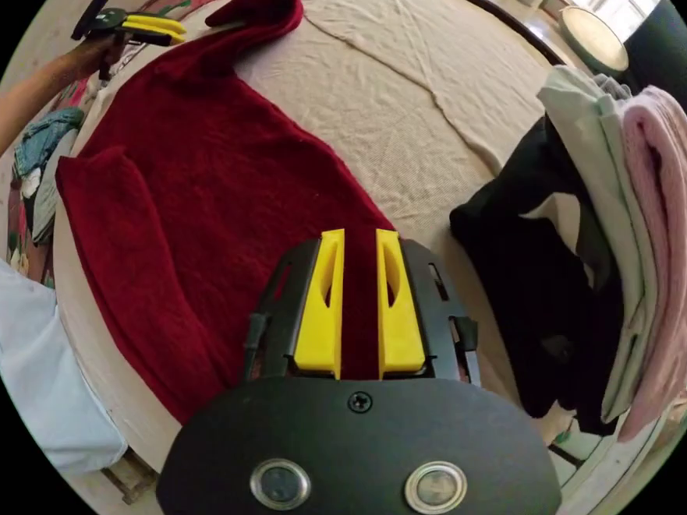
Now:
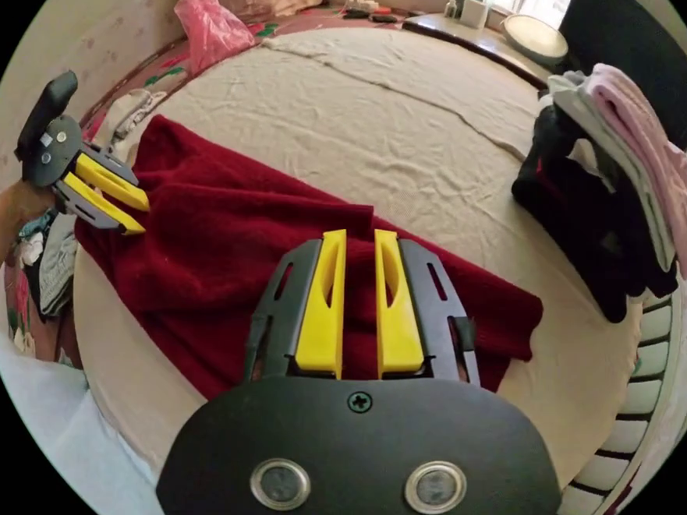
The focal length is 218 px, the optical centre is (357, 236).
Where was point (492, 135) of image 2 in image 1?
[467, 132]
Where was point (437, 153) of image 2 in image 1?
[365, 142]
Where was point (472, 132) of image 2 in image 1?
[439, 120]
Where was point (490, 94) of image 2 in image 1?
[501, 78]
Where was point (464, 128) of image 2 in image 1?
[428, 114]
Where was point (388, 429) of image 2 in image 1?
on the gripper
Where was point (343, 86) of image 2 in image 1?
[301, 40]
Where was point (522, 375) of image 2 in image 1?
hidden
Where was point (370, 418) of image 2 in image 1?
on the gripper
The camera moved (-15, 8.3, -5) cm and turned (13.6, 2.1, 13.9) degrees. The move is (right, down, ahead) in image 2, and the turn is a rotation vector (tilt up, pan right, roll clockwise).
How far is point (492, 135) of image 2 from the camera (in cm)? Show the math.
Match in image 1: (467, 132)
Lens distortion: too large to triangulate
Estimated depth ≈ 36.1 cm
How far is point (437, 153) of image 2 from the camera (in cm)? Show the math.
Match in image 1: (365, 142)
Lens distortion: too large to triangulate
Estimated depth ≈ 32.7 cm
